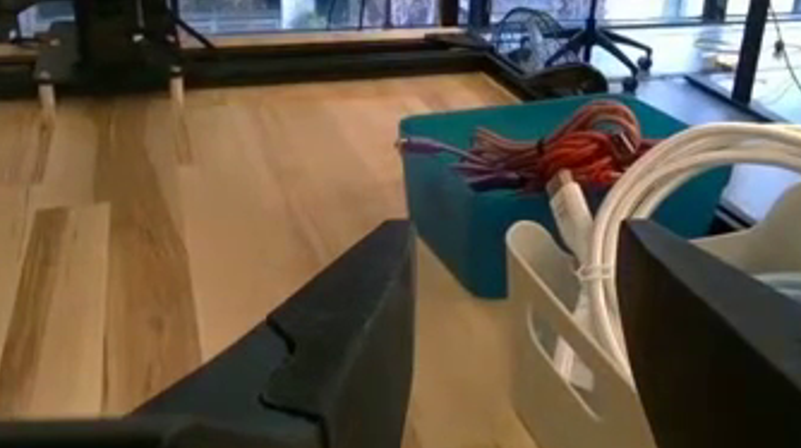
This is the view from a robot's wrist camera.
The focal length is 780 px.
Across and up/down, how far is the white bin at (x=579, y=413) from where the TCP is pointing?
Along its own axes, the gripper should go toward the white bin at (x=579, y=413) by 3.5 centimetres to the right and 14.4 centimetres down.
Relative to my fingertips, how far to the side is the blue bin at (x=464, y=219)?
To line the gripper up with the blue bin at (x=464, y=219), it needs to move 0.5 centimetres to the left.
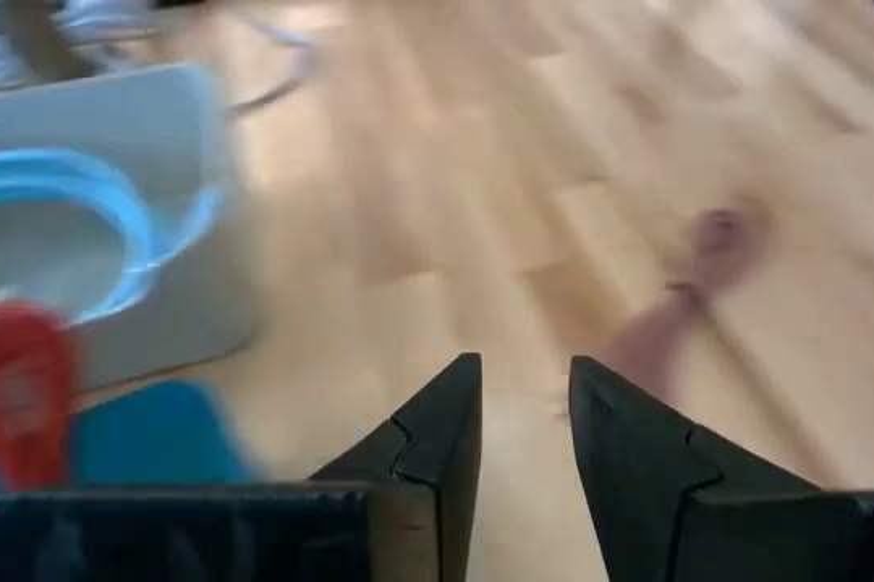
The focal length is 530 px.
Across and up/down, how far is the light blue coil from where the TCP is pointing?
Along its own axes, the gripper should go toward the light blue coil by 24.0 centimetres to the left and 2.0 centimetres up.
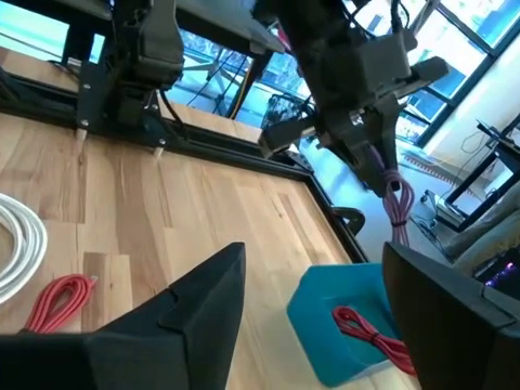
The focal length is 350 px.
Across and up/down, how far is the blue bin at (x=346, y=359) from where the TCP is pointing?
Along its own axes, the gripper should go toward the blue bin by 4.9 centimetres to the right and 22.1 centimetres down.
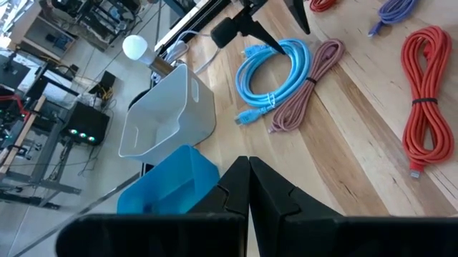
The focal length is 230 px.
Across and up/down, how far is the teal plastic bin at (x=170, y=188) from where the TCP is pointing?
Along its own axes, the gripper should go toward the teal plastic bin by 12.0 centimetres to the left and 18.9 centimetres down.
